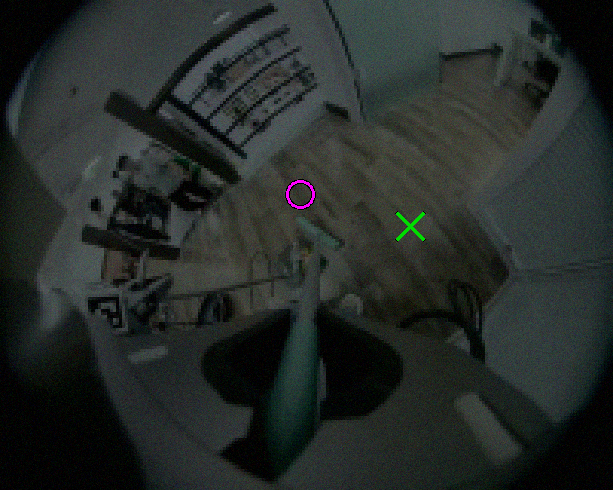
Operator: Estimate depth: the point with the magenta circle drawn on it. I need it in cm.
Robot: I'd estimate 93 centimetres.
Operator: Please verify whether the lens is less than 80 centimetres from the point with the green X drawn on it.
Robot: Yep.
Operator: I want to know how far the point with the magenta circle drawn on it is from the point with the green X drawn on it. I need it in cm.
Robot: Close to 67 centimetres.
